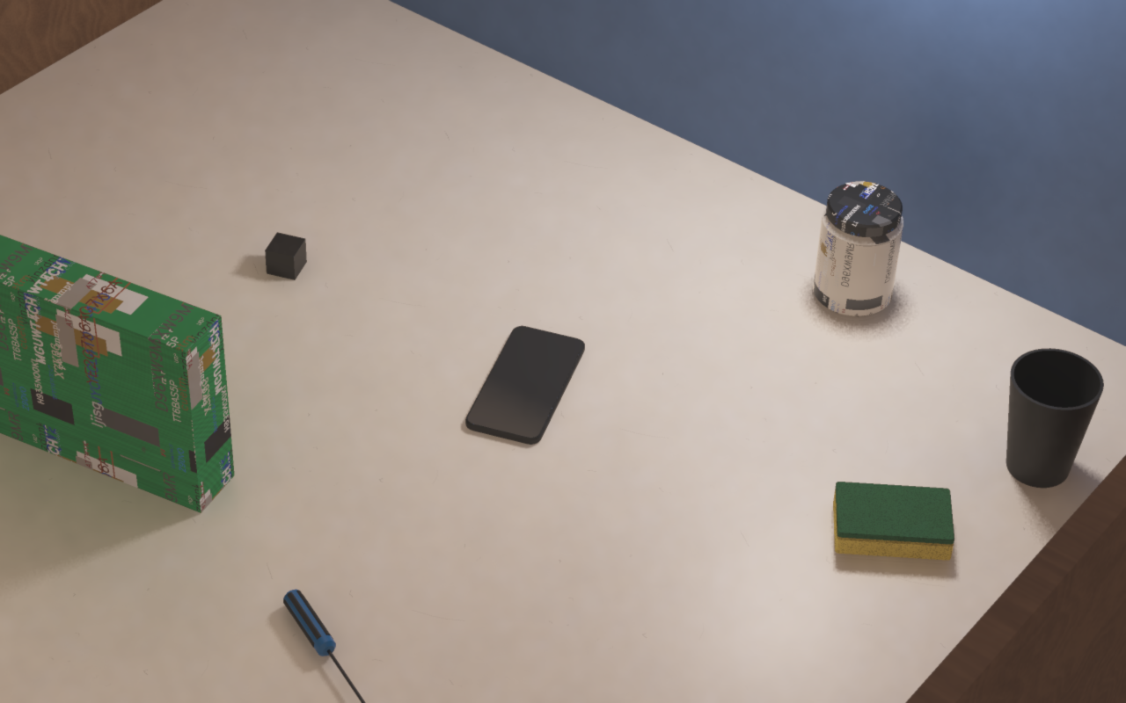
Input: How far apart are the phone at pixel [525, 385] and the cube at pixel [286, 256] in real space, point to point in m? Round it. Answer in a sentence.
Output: The estimated distance from the cube at pixel [286, 256] to the phone at pixel [525, 385] is 0.3 m.
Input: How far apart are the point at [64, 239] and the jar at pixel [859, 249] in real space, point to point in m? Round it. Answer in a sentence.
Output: The estimated distance from the jar at pixel [859, 249] to the point at [64, 239] is 0.8 m.
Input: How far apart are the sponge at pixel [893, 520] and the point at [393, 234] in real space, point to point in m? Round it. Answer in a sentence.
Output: The estimated distance from the point at [393, 234] to the sponge at pixel [893, 520] is 0.6 m.
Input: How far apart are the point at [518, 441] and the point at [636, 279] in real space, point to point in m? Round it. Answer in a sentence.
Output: The estimated distance from the point at [636, 279] to the point at [518, 441] is 0.3 m.
